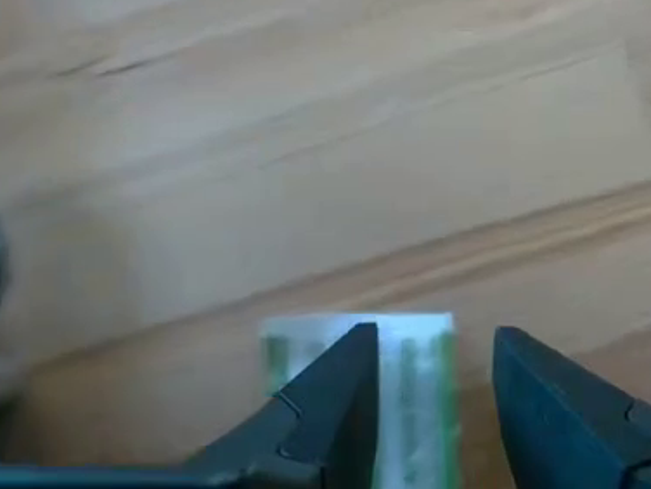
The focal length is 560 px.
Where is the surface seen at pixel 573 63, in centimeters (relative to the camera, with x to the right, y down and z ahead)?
(5.5, -4.0, 11.8)

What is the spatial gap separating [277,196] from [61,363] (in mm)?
62

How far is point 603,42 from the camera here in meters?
0.12

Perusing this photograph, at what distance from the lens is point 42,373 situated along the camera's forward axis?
0.13m

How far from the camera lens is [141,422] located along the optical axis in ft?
0.42

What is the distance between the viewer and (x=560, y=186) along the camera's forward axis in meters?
0.12

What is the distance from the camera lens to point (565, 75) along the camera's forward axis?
0.388 feet

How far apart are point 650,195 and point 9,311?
0.477 ft

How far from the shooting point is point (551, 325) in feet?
0.37

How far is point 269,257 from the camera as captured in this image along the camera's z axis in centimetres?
12.7

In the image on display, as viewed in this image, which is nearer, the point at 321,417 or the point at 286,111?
the point at 321,417

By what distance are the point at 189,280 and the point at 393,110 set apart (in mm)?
59

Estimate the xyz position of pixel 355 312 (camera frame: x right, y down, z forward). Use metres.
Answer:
(0.007, 0.015, 0.121)

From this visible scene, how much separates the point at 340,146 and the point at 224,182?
0.03m

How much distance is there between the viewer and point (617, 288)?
0.11m

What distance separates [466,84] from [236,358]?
79 millimetres

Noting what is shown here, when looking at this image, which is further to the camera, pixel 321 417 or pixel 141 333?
pixel 141 333

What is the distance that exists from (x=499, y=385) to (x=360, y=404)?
3.1cm

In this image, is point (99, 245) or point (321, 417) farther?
point (99, 245)

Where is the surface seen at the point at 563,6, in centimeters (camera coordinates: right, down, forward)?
(5.3, -5.3, 12.0)

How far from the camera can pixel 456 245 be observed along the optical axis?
0.12 m
